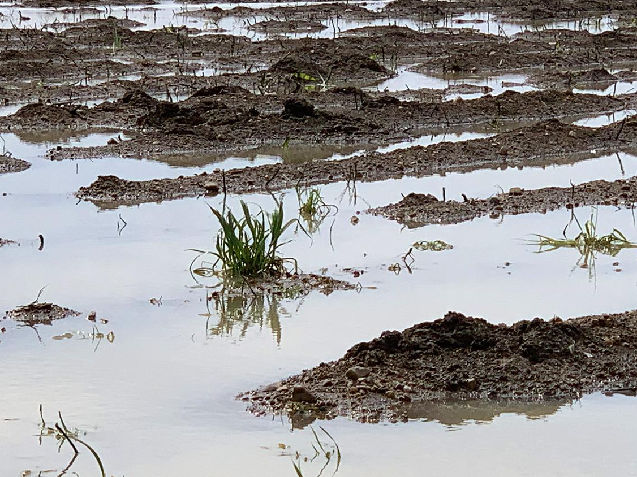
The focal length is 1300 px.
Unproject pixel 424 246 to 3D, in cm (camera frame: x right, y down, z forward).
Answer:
(64, 5, 787)

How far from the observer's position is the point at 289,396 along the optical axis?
5456 mm

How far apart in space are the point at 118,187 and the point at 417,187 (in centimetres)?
215

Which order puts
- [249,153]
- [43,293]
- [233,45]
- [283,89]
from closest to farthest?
1. [43,293]
2. [249,153]
3. [283,89]
4. [233,45]

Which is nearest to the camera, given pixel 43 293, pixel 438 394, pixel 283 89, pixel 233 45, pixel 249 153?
pixel 438 394

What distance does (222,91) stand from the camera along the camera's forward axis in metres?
12.8

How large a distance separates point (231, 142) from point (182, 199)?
1.98 meters

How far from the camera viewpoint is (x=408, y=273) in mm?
7354

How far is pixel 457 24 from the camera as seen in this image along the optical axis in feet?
67.8

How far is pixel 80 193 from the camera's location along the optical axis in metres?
9.31

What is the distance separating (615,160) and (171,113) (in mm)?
3924

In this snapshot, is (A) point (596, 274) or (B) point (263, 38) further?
(B) point (263, 38)

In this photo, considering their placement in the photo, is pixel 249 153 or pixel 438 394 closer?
pixel 438 394

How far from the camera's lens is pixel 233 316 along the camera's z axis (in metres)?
6.68

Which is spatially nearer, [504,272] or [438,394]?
[438,394]

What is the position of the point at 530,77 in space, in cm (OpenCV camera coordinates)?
(246, -188, 1495)

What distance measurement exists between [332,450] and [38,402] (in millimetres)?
1328

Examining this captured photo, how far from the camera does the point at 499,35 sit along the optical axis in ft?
61.1

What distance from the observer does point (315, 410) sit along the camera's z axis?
537cm

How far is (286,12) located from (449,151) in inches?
470

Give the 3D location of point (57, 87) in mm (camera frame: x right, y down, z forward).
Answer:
(-2758, -1603, 13975)

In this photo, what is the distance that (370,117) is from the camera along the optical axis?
11822 millimetres

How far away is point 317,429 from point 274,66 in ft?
31.3
